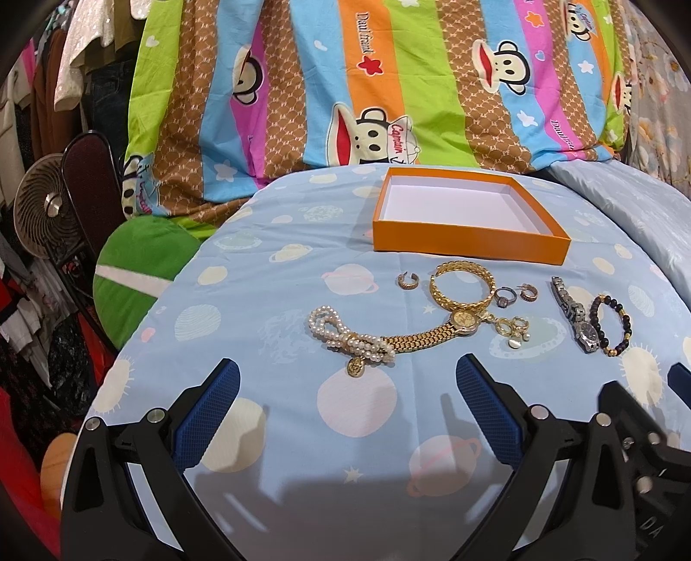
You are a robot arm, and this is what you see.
Q: Who's closer to the camera, the gold watch @ (462, 322) or the point at (323, 506)?
[A] the point at (323, 506)
[B] the gold watch @ (462, 322)
A: [A]
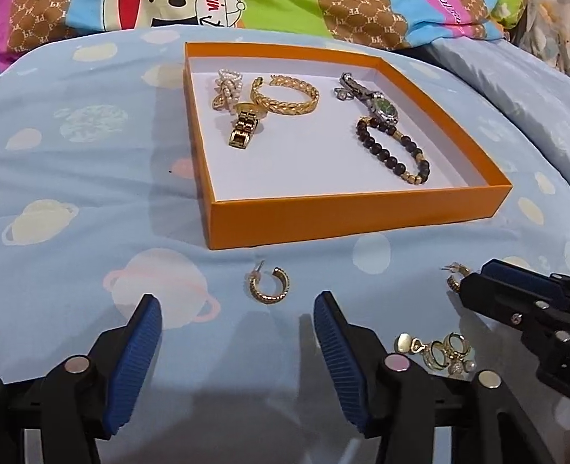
Q: Who's closer to the camera, the point at (378, 122) or the point at (80, 167)?
[A] the point at (80, 167)
[B] the point at (378, 122)
A: [A]
